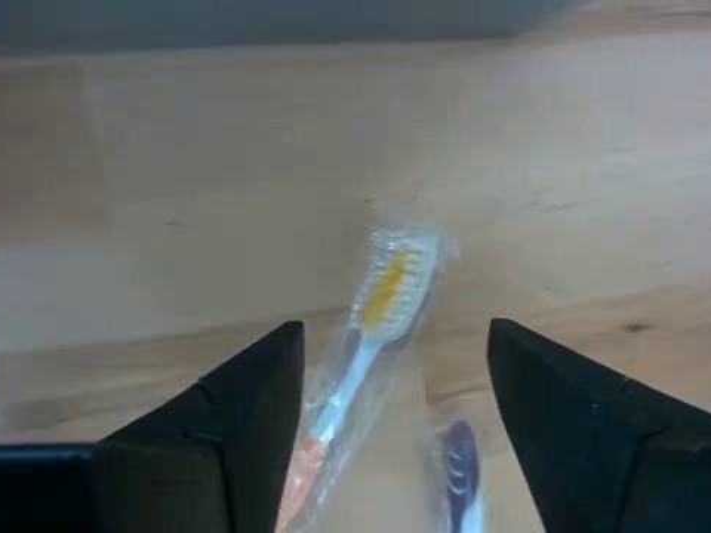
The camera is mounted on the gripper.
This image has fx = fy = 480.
Input: Estimate how far from the lens the spot at pixel [387, 407] is. Measure in m.
Output: ~0.145 m
Input: If you stretched a string from the spot at pixel [11, 400] straight to the spot at pixel [603, 486], how long would it be, in m?
Output: ~0.149 m
Input: Estimate the distance between the camera and the spot at pixel [22, 110]. Measure in m.
Output: ~0.124 m
Input: Which has more distance from the camera: the spot at pixel [582, 464] or the spot at pixel [42, 221]?
Output: the spot at pixel [42, 221]
Input: The spot at pixel [11, 400] or the spot at pixel [603, 486]: which one is farther away from the camera?
Output: the spot at pixel [11, 400]
Input: what's the real distance the spot at pixel [387, 407] to the spot at pixel [22, 110]
Measure in m.
Output: ~0.127 m
Input: Estimate, in the real 3D scene, the distance from the spot at pixel [582, 464] to the spot at pixel [42, 221]. Measure in m.
Output: ~0.137 m
